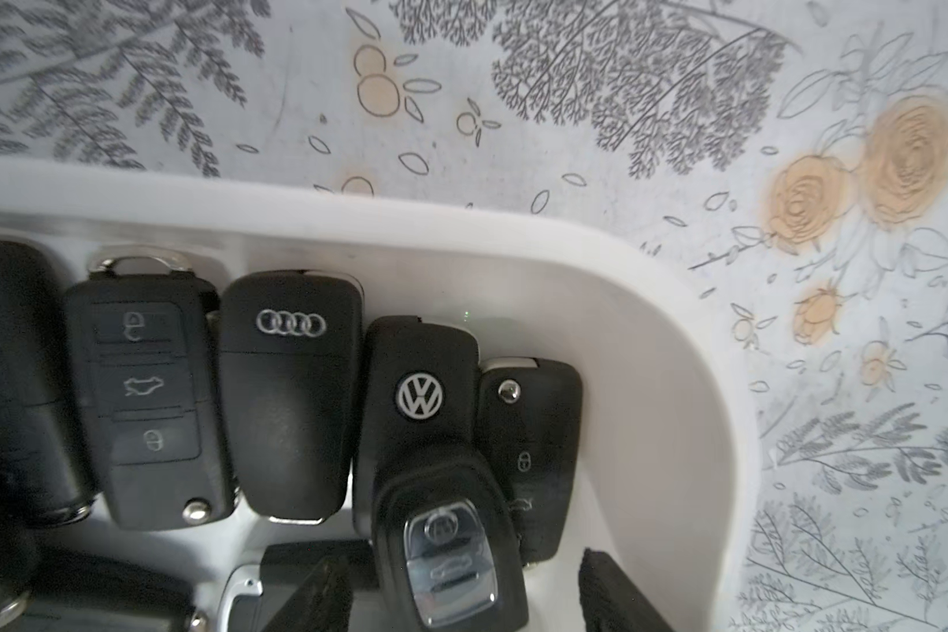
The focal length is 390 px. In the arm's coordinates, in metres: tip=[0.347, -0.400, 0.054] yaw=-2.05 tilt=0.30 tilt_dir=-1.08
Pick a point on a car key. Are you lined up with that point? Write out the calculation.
Car key: at (453, 559)
Spot straight below the gripper: (452, 541)
Error right in the image: about 0.001 m
Error up in the image: about -0.005 m
Image right, in the arm's axes = (cos(yaw), sin(yaw)) = (cos(-2.05), sin(-2.05)) = (-0.461, -0.887)
Image up, in the arm's axes = (-sin(yaw), cos(yaw)) = (0.887, -0.461)
Move = error right * image right + error up * image up = 0.001 * (-0.461, -0.887) + (-0.005) * (0.887, -0.461) = (-0.005, 0.001) m
New position = tip + move = (0.347, -0.400) + (-0.005, 0.001) = (0.342, -0.399) m
Length of the move = sqrt((-0.005)^2 + 0.001^2) = 0.005 m
Lined up (within 0.02 m)? 0.005 < 0.02, so yes
